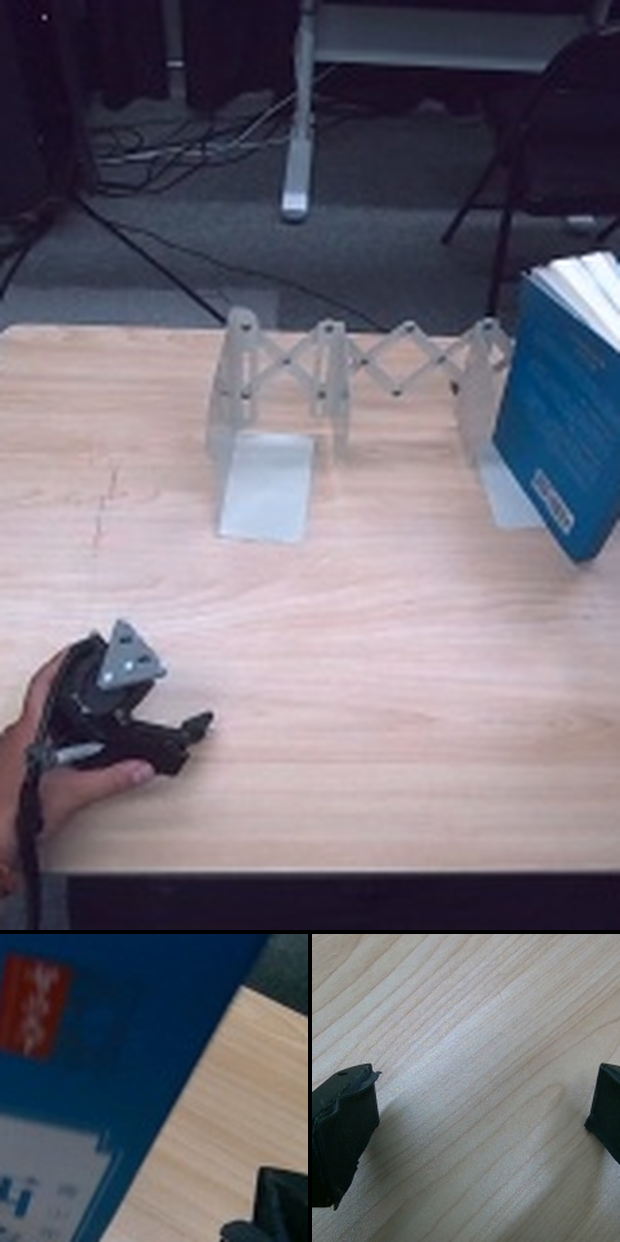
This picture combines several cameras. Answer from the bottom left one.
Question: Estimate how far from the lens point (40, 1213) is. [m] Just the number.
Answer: 0.094

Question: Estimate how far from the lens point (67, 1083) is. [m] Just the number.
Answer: 0.074

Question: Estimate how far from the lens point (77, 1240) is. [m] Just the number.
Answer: 0.100

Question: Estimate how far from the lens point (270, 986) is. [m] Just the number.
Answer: 1.586

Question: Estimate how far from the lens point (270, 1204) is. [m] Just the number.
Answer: 0.100

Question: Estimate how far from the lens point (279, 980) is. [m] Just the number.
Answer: 1.604

